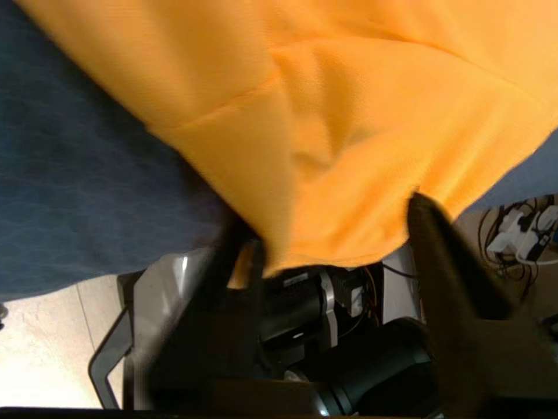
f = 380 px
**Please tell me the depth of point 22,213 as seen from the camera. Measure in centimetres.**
Looks like 10.6 cm.

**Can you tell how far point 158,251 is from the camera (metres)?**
It's about 0.141 m away.

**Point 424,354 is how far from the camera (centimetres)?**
Looks like 39.9 cm.

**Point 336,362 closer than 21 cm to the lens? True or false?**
False

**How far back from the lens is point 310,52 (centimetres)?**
I'd estimate 10.0 cm.

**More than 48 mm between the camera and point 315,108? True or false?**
True

